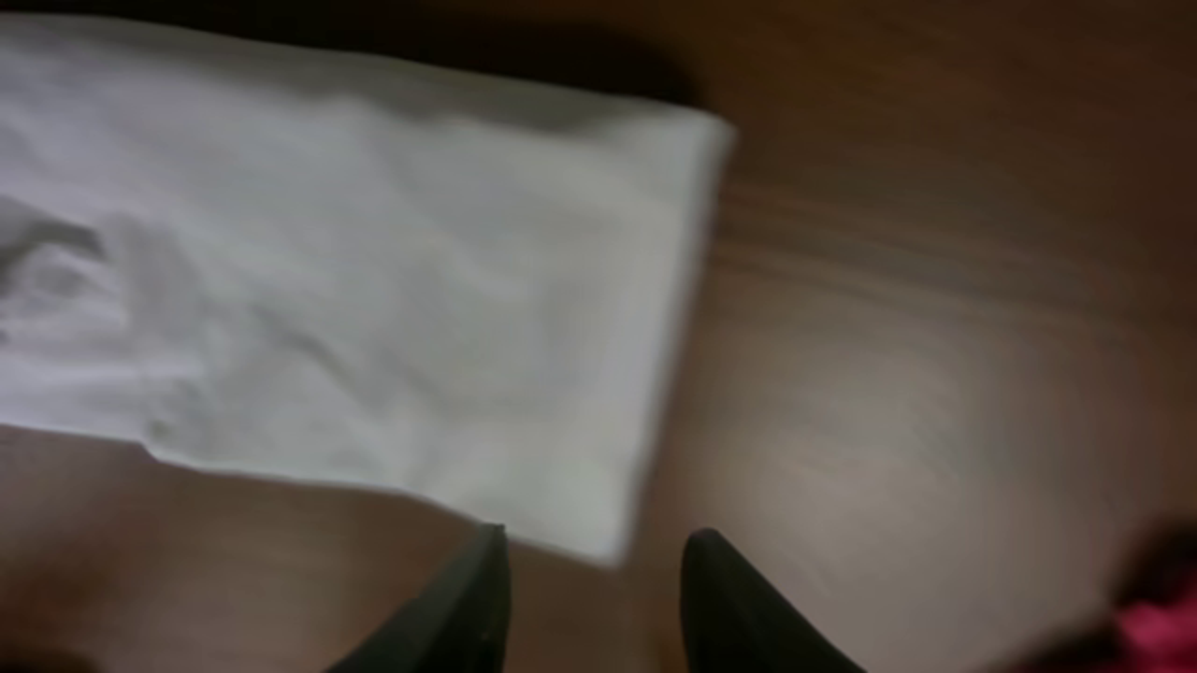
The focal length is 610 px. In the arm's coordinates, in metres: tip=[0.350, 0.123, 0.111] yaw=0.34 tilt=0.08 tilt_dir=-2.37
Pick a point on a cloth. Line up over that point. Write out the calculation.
Cloth: pixel (350, 251)
Where the gripper would land: (621, 278)
Offset right in the picture ~ -0.092 m
Offset up in the picture ~ 0.006 m
Picture right, in the arm's axes = (cos(yaw), sin(yaw)) = (cos(0.34), sin(0.34)) = (0.943, 0.333)
Picture up, in the arm's axes = (-sin(yaw), cos(yaw)) = (-0.333, 0.943)
Move = offset right * picture right + offset up * picture up = -0.092 * (0.943, 0.333) + 0.006 * (-0.333, 0.943) = (-0.089, -0.025) m
Target = tip + move = (0.350, 0.123) + (-0.089, -0.025) = (0.261, 0.098) m
Distance to move = sqrt((-0.089)**2 + (-0.025)**2) = 0.092 m
Already lined up (within 0.02 m)? 0.092 >= 0.02, so no
